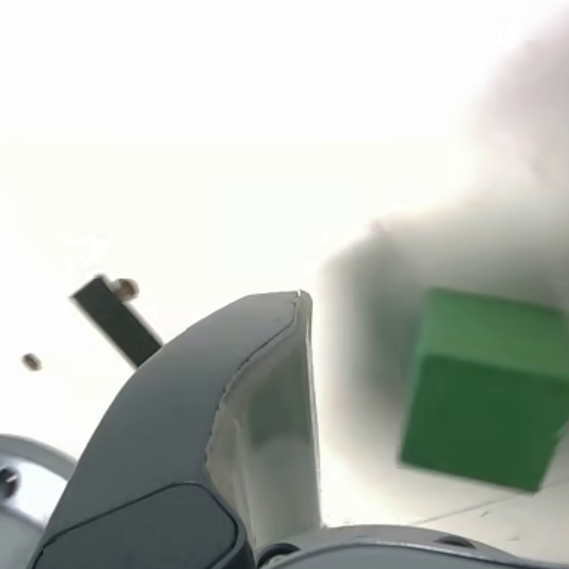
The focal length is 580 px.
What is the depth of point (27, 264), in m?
0.213
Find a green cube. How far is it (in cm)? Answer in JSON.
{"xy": [495, 379], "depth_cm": 14.5}
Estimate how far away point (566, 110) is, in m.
0.145
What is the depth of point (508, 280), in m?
0.172
